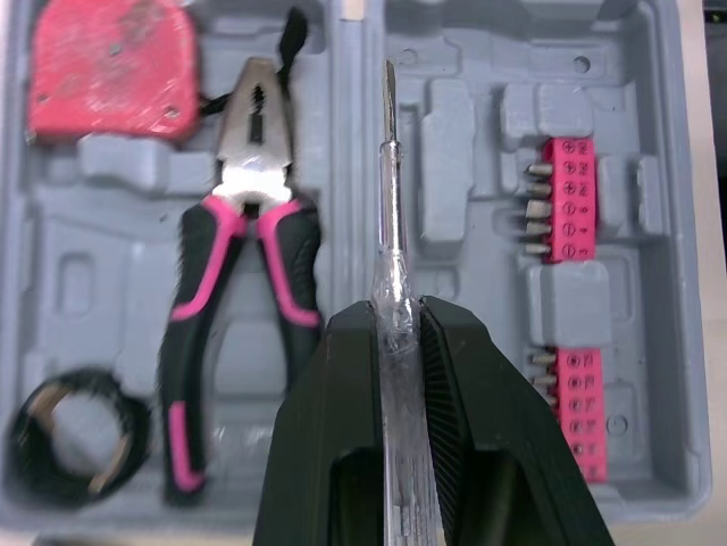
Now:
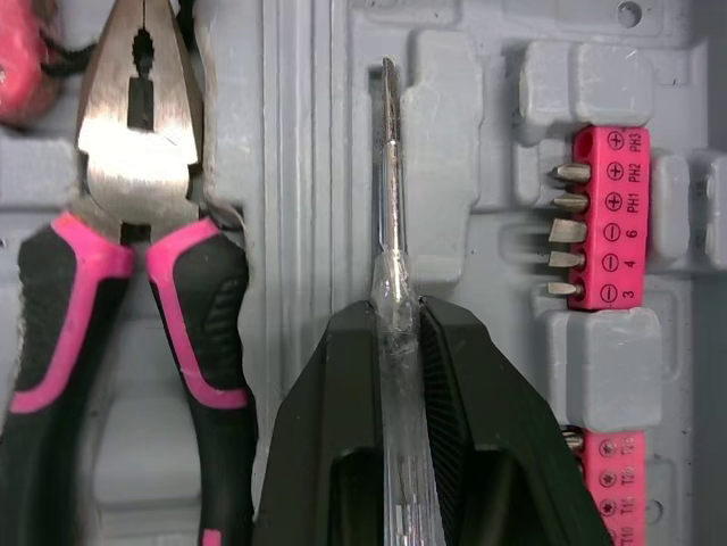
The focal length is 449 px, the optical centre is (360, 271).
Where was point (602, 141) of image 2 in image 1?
[559, 148]
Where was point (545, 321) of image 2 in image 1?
[525, 272]
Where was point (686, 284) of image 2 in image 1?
[634, 251]
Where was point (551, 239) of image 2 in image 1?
[527, 215]
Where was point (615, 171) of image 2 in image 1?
[569, 167]
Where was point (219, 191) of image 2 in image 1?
[303, 182]
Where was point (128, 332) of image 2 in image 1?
[239, 278]
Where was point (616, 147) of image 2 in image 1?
[569, 151]
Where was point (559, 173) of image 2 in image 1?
[530, 170]
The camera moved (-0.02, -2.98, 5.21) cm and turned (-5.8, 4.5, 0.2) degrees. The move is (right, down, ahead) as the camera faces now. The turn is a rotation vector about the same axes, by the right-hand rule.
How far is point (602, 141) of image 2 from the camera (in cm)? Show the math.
Same point in image 1: (559, 148)
Lens distortion: small
With the camera's turn undone = (559, 148) rotated by (5.8, -4.5, -0.2) degrees = (523, 102)
Parallax in x = 523 - 602 = -79 px
Pixels from centre = 523 - 360 = 163 px
Depth = (focal length * move right - pixels from centre * move ahead) / parallax = (449 * (-0.02) - 163 * 5.21) / (-79) = (-8.98 - 849.23) / (-79) = -858.21 / (-79) = 10.9 cm
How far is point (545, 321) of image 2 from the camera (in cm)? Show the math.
Same point in image 1: (525, 272)
Lens distortion: small
With the camera's turn undone = (525, 272) rotated by (5.8, -4.5, -0.2) degrees = (487, 226)
Parallax in y = 226 - 321 = -95 px
Pixels from centre = 226 - 271 = -45 px
Depth = (focal length * move down - pixels from centre * move ahead) / parallax = (449 * (-2.98) - (-45) * 5.21) / (-95) = (-1338.02 - (-234.45)) / (-95) = -1103.57 / (-95) = 11.6 cm
